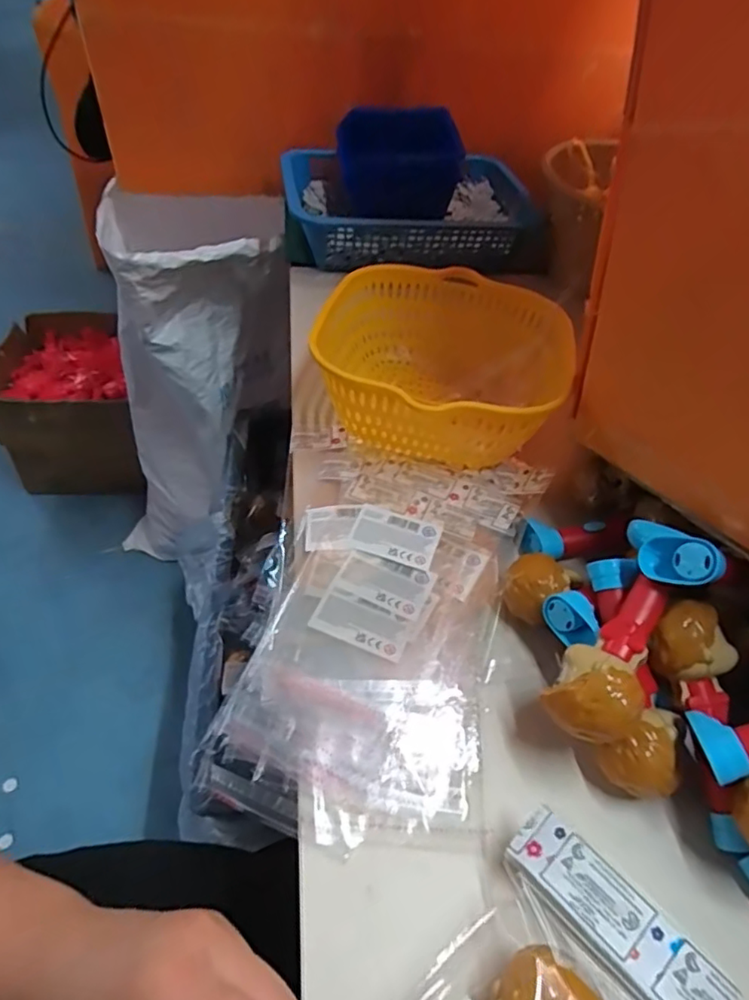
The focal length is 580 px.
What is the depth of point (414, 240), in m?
0.663
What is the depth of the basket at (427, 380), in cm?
47.3
